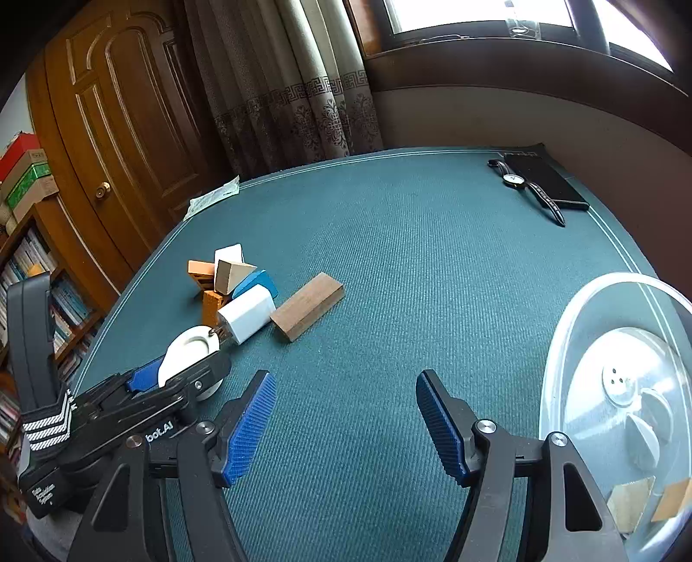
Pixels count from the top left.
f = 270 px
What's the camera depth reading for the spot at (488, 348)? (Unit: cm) around 15.7 cm
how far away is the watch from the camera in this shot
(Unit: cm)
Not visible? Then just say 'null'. around 26.1 cm
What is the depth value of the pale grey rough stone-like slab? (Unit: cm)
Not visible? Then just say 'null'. null
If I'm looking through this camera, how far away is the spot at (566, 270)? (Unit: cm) around 17.6 cm
